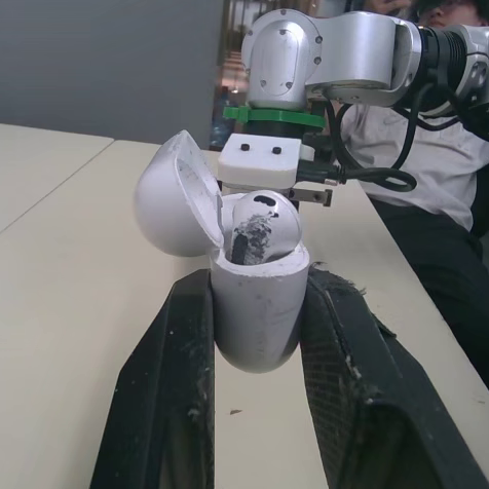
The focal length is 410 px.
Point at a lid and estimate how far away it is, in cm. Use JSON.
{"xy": [177, 200], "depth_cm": 7.9}
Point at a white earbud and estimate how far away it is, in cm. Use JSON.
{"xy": [266, 220], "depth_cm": 7.9}
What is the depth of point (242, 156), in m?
0.267
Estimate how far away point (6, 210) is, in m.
0.400
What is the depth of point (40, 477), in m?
0.174
